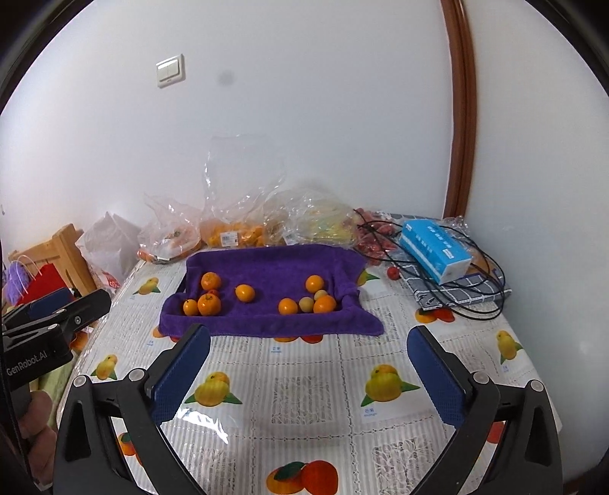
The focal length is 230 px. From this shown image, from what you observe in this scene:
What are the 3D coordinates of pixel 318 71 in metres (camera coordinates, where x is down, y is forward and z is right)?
(-0.470, 0.448, 0.022)

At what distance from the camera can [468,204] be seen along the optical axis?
0.578 m

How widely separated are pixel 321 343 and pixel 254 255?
26.2 centimetres

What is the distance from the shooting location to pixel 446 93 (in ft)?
1.497

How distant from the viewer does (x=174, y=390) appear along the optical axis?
69 millimetres

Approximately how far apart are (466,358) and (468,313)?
0.345ft

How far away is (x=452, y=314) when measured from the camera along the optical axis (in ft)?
1.202

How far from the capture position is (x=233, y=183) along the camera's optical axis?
444 mm

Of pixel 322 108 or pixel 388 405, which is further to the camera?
pixel 322 108

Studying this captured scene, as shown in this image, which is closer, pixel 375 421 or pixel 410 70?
pixel 375 421

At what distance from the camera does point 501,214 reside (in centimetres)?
43.0

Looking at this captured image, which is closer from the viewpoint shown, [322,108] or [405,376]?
[405,376]

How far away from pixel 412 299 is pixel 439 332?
0.299 feet

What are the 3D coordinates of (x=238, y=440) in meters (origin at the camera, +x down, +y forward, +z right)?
(0.229, 0.222, -0.090)

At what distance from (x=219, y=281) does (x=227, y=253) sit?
8.7 cm

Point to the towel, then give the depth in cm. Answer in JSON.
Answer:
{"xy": [274, 267], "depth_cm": 51.2}

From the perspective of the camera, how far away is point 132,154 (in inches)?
20.68

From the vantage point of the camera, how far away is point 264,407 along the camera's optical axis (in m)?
0.264
